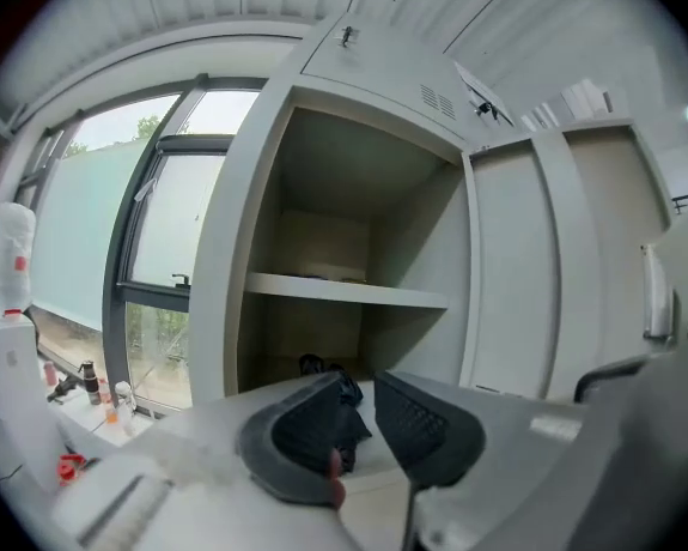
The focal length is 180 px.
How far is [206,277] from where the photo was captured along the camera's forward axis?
113 millimetres

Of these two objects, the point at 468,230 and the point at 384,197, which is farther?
the point at 384,197

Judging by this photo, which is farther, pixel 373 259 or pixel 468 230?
pixel 373 259

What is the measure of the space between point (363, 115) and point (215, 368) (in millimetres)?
296

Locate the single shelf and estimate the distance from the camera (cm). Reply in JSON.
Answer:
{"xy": [334, 288], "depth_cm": 20.2}

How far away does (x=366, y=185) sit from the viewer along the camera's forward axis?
0.350 metres

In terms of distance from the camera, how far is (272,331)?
1.613 feet

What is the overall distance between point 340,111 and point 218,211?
0.181 metres

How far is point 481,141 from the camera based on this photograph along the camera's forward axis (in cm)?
22.0

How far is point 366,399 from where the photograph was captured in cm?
30.3

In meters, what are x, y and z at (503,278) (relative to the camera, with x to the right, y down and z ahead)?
(0.181, 0.003, 0.165)

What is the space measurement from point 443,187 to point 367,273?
338 mm

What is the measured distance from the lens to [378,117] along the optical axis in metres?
0.178

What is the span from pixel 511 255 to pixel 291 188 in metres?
0.440

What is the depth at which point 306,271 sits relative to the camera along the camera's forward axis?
1.717 ft

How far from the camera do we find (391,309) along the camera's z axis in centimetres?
38.9

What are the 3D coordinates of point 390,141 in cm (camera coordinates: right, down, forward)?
(6.4, -18.9, 21.7)

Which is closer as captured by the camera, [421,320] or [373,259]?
[421,320]
